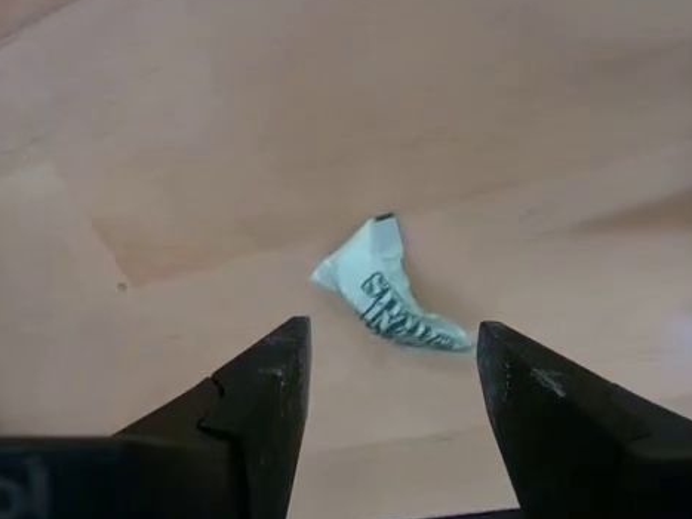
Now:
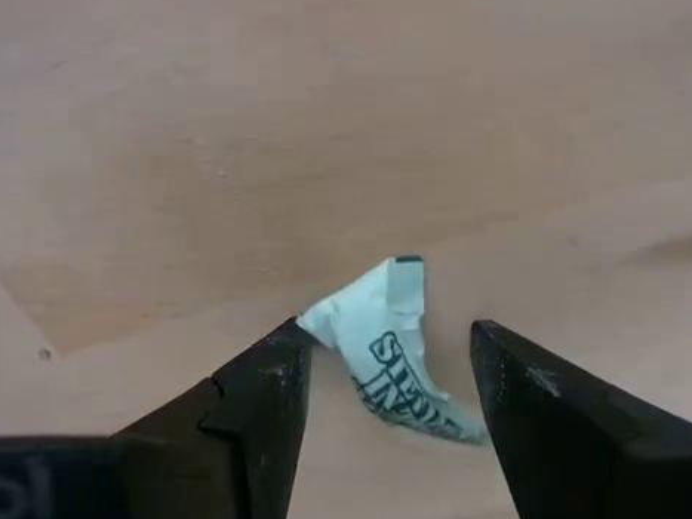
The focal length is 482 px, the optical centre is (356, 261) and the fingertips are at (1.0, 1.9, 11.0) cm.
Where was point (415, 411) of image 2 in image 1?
[407, 328]
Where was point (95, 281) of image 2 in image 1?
[166, 230]
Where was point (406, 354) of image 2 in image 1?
[395, 287]
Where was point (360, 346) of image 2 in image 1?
[356, 286]
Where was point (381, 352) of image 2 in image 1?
[371, 288]
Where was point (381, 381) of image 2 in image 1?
[375, 310]
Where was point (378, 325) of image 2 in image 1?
[368, 269]
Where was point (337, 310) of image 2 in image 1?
[335, 264]
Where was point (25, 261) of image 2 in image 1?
[116, 216]
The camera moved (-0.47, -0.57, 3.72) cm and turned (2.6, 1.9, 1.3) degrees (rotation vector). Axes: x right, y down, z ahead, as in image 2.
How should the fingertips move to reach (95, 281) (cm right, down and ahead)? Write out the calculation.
Match in image 1: (166, 230)
Lens distortion: small
With the camera's turn undone = (166, 230) rotated by (-2.6, -1.9, -1.3) degrees = (147, 256)
Shift in x = 147 - 95 = 52 px
Pixels from centre = 147 - 356 = -209 px
Depth = (focal length * move right - pixels from centre * move ahead) / shift = (482 * (-0.47) - (-209) * 3.72) / 52 = (-226.54 - (-777.48)) / 52 = 550.94 / 52 = 10.6 cm
Right of the camera = (x - centre x) * depth / focal length = (95 - 356) * 10.6 / 482 = -5.7 cm
Down from the camera = (y - centre y) * depth / focal length = (281 - 261) * 10.6 / 482 = 0.4 cm
Offset = (right, down, depth) - fingertips = (-5.7, 0.4, 10.6) - (1.0, 1.9, 11.0) = (-6.7, -1.5, -0.4) cm
Would closing now pinch that exact spot? no
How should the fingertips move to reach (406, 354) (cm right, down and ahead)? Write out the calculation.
Match in image 1: (395, 287)
Lens distortion: small
With the camera's turn undone = (395, 287) rotated by (-2.6, -1.9, -1.3) degrees = (380, 308)
Shift in y = 308 - 354 = -46 px
Pixels from centre = 308 - 261 = 47 px
Depth = (focal length * move down - pixels from centre * move ahead) / shift = (482 * (-0.57) - 47 * 3.72) / (-46) = (-274.74 - 174.84) / (-46) = -449.58 / (-46) = 9.8 cm
Right of the camera = (x - centre x) * depth / focal length = (406 - 356) * 9.8 / 482 = 1.0 cm
Down from the camera = (y - centre y) * depth / focal length = (354 - 261) * 9.8 / 482 = 1.9 cm
Offset = (right, down, depth) - fingertips = (1.0, 1.9, 9.8) - (1.0, 1.9, 11.0) = (0.0, 0.0, -1.2) cm
Would closing now pinch that exact spot? yes
